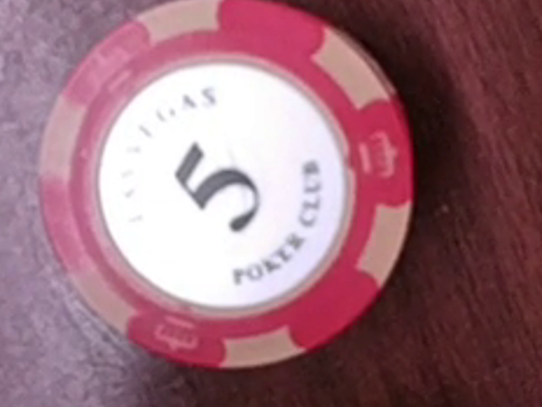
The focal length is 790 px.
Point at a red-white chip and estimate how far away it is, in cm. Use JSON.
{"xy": [227, 167], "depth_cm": 8.1}
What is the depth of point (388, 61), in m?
0.102
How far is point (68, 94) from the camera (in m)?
0.080
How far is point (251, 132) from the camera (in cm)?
8.0
